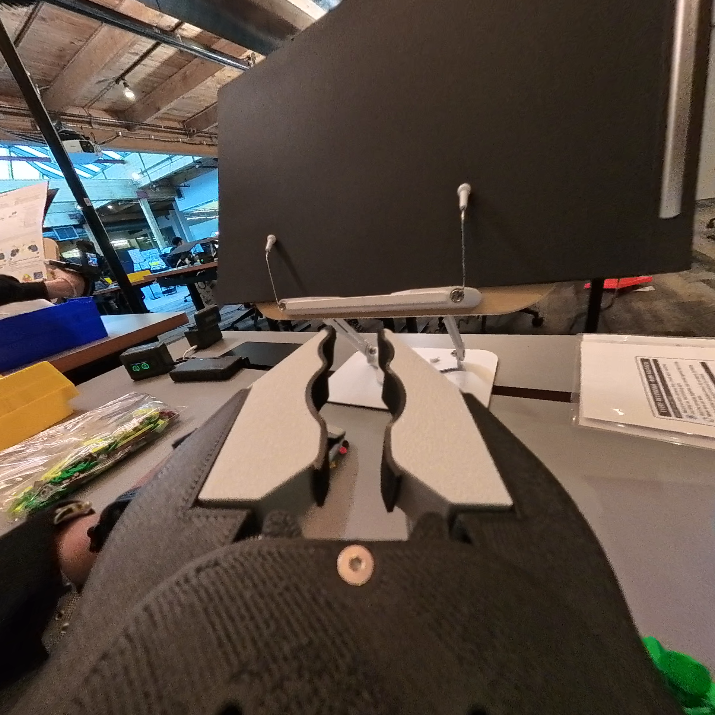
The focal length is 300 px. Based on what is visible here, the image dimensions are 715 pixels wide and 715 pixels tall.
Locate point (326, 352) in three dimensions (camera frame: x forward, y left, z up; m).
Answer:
(0.117, 0.012, 0.002)

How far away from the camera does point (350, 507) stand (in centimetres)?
24.9

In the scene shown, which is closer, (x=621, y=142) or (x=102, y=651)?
(x=102, y=651)

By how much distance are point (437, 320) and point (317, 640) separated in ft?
8.407

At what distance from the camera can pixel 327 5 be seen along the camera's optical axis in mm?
2758

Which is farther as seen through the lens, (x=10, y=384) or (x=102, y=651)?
(x=10, y=384)

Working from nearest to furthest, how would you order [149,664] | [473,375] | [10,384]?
[149,664], [473,375], [10,384]

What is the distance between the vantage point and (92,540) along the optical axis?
0.172 meters

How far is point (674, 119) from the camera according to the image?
0.187 metres

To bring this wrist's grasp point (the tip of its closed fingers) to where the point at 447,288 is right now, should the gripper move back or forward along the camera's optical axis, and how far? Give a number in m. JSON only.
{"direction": "forward", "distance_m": 0.095}

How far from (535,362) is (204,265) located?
2.420m

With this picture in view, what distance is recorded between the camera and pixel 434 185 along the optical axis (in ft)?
0.867

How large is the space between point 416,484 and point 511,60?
32.1 centimetres

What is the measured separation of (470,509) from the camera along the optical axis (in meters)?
0.063

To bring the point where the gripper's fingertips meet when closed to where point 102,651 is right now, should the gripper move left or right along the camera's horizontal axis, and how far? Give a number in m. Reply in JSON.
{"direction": "left", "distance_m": 0.036}

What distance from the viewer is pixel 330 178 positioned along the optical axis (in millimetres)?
316

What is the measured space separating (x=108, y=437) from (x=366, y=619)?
1.490 ft

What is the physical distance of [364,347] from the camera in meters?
0.463

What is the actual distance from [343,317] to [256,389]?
23.4 centimetres

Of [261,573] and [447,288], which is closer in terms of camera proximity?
[261,573]

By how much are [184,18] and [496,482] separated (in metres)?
3.477

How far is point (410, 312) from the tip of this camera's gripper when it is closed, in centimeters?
14.3

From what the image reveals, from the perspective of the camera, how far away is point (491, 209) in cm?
24.3

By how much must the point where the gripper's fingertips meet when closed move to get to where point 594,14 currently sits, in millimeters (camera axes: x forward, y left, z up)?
(52, -162, 219)

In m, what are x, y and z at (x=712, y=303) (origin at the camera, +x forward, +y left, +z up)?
(1.817, -2.148, 0.326)

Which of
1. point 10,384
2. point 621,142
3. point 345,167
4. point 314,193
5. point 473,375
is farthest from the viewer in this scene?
point 10,384

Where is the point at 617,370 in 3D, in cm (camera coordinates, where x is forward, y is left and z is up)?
(34.2, -29.7, -1.5)
